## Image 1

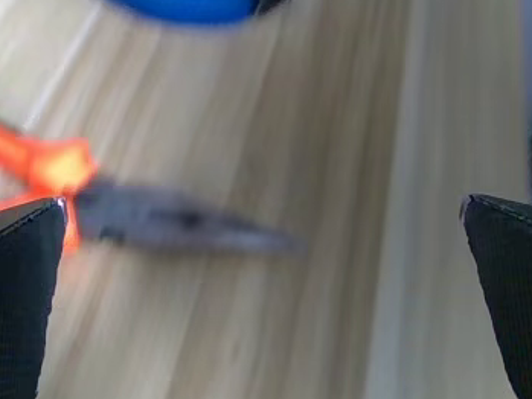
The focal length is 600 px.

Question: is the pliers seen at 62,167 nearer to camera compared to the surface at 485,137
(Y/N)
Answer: Y.

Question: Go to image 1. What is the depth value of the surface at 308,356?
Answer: 19.1 cm.

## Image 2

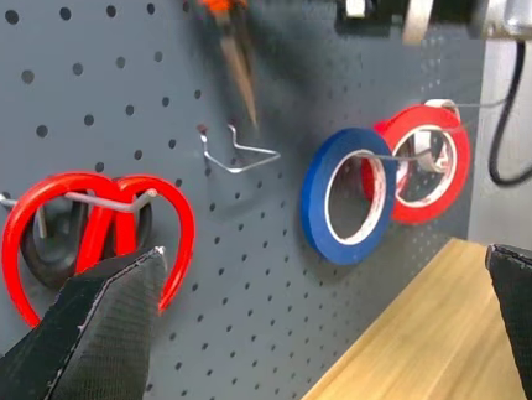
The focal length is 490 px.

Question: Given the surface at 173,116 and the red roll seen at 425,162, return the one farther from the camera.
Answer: The red roll seen at 425,162.

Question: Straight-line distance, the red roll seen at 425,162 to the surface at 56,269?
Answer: 39.7 cm.

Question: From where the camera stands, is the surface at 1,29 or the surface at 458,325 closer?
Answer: The surface at 1,29.

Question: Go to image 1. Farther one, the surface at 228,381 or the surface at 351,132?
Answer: The surface at 351,132.

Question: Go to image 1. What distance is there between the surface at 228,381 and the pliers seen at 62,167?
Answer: 8.8 cm.

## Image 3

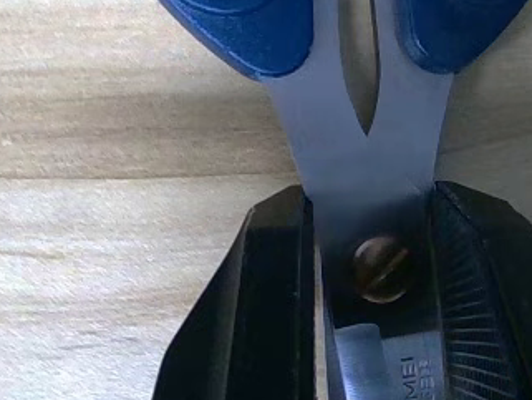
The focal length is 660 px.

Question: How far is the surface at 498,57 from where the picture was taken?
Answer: 10.3 cm.

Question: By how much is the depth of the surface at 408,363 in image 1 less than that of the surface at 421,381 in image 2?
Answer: 25.8 cm.

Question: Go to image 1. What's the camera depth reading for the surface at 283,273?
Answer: 20.4 cm.

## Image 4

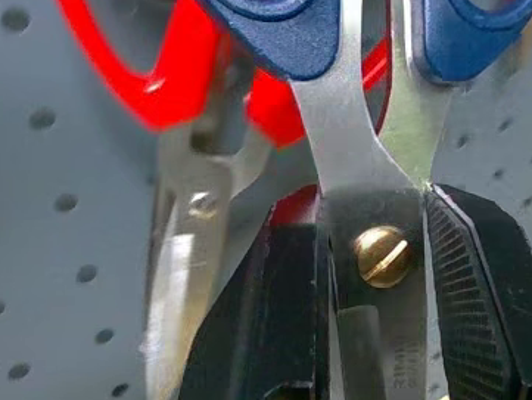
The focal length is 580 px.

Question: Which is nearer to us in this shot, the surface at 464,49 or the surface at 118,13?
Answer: The surface at 464,49.

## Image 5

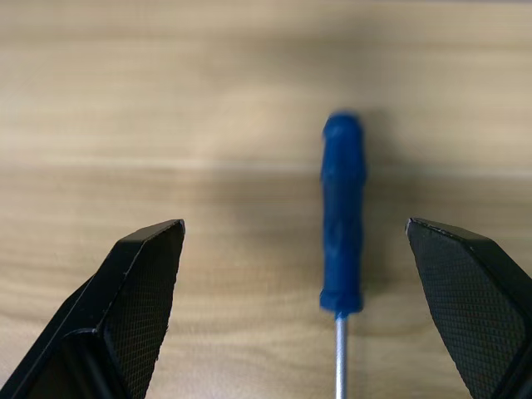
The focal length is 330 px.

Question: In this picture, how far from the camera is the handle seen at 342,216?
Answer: 13.6 cm.

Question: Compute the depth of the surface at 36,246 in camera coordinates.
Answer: 15.8 cm.

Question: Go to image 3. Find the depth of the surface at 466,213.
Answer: 8.3 cm.

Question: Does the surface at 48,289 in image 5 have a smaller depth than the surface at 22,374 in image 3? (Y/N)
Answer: N.

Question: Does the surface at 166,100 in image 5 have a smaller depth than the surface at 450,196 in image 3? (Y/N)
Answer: N.

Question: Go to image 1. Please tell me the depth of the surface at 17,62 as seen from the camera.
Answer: 23.4 cm.

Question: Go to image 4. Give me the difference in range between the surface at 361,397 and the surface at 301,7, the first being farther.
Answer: 2.8 cm.

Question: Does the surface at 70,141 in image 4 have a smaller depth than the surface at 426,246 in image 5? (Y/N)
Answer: N.

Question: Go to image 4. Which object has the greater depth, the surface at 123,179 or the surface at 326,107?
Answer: The surface at 123,179.

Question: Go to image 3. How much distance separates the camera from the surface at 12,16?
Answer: 11.0 cm.

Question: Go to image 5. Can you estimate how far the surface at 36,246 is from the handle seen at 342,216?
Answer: 14.6 cm.

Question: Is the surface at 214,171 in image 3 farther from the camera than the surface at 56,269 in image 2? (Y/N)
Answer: N.

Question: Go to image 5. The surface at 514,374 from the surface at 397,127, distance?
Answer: 12.2 cm.

